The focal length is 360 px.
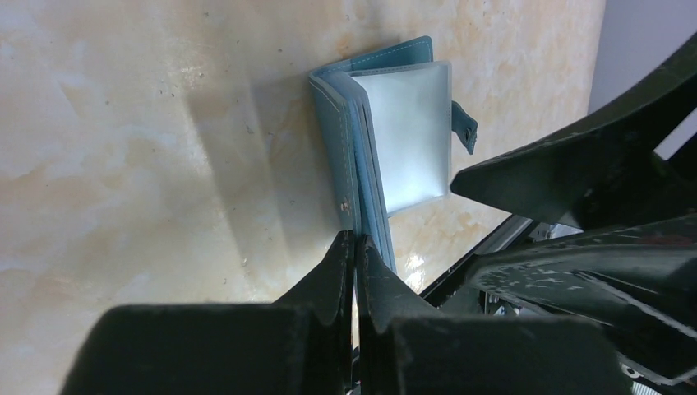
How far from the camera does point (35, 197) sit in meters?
0.117

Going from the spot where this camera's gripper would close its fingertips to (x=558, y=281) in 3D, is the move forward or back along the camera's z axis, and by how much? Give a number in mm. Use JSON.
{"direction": "back", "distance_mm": 24}

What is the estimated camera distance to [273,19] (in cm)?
16.2

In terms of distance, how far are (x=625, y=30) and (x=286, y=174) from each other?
61.4 cm

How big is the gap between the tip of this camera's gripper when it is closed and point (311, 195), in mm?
62

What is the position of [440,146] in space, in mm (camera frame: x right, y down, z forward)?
(49, -30, 204)

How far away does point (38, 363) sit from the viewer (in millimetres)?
129

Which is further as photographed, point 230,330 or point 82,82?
point 82,82

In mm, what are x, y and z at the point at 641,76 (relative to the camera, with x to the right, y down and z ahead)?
(446, -187, 545)

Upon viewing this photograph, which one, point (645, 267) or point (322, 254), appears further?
point (322, 254)

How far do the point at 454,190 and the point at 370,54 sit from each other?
91 mm

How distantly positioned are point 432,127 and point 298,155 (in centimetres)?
7.5

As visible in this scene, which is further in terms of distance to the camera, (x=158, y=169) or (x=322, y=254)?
(x=322, y=254)

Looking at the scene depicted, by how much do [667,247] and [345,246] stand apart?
9.9cm

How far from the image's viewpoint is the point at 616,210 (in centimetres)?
17.4

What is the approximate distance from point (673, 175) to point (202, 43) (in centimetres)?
20.5

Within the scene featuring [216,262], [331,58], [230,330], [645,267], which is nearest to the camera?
[230,330]

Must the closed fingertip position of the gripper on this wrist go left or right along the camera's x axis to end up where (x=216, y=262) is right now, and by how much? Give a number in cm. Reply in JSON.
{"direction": "left", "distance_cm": 6.6}

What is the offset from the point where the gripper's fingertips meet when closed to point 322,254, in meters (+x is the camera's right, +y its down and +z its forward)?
(-0.020, 0.016, 0.070)

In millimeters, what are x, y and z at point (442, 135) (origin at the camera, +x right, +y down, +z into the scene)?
(50, -35, 201)

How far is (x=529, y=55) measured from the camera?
365 millimetres

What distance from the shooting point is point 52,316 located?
0.128 meters

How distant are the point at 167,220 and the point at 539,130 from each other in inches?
16.85

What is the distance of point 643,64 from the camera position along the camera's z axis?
1.765 ft

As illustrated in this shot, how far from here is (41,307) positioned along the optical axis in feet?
0.412

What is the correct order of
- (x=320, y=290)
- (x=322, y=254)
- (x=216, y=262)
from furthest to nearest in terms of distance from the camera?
(x=322, y=254) → (x=216, y=262) → (x=320, y=290)

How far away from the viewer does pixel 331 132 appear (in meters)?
0.167
